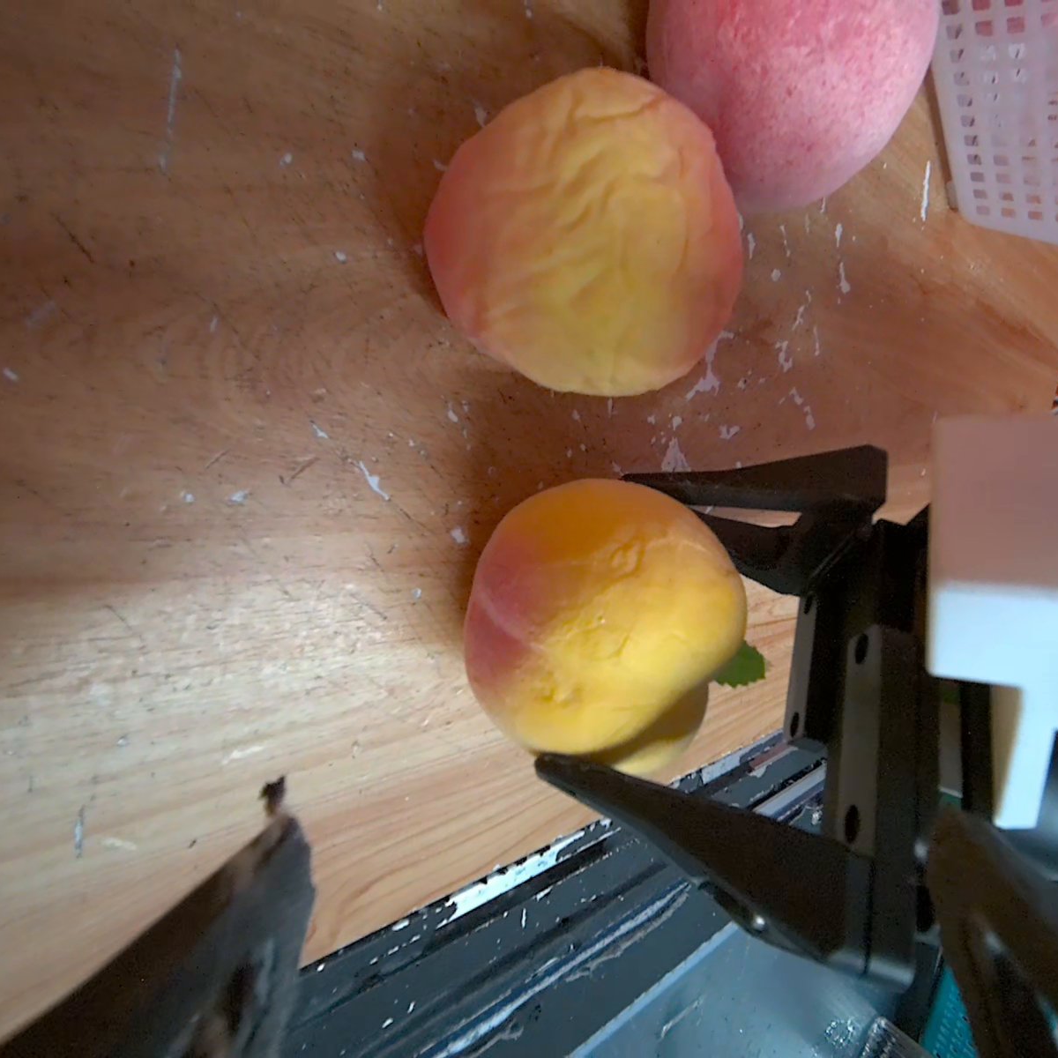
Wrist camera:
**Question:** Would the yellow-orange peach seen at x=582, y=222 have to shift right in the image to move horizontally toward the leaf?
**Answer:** Yes.

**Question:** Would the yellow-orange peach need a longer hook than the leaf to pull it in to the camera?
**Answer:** No.

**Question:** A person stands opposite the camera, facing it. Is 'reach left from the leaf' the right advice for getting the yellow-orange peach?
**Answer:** No.

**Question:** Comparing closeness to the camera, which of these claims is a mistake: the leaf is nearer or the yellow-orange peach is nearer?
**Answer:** The leaf is nearer.

